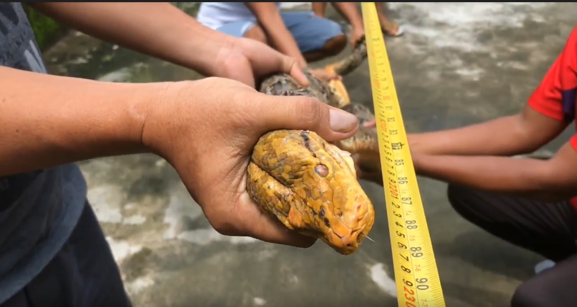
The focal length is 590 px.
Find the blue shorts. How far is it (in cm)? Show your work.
Pixel: (297, 26)
Edge pixels: (216, 29), (342, 31)
Apparent size = √((342 − 216)² + (31 − 29)²) = 126 px
Real size ≈ 35.0 cm
Depth = focal length × real size ÷ apparent size = 590 × 35.0 ÷ 126 = 163.9 cm
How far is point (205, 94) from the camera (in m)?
0.521
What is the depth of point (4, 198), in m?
0.585
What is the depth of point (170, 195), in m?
1.321
